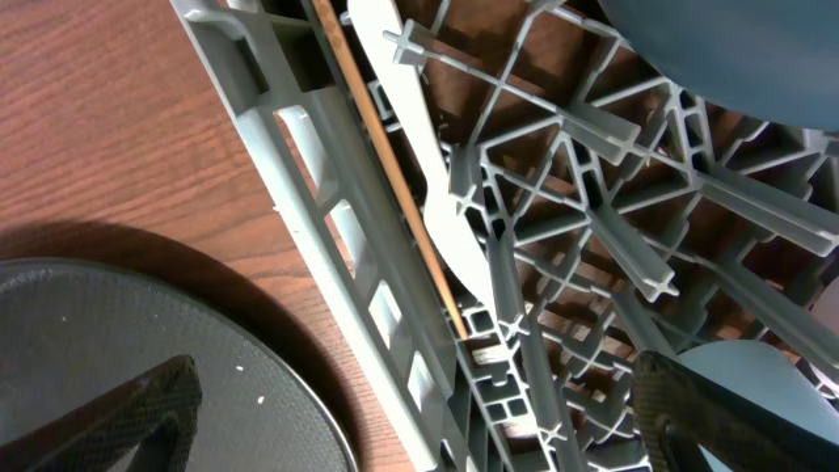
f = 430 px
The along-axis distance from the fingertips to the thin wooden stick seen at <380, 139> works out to 14 centimetres.
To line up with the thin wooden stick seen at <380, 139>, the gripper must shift left.
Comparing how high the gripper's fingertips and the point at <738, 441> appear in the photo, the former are higher.
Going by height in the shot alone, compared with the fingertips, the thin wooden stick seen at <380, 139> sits higher.
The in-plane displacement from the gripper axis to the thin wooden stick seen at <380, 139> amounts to 2 centimetres to the left and 3 centimetres up.
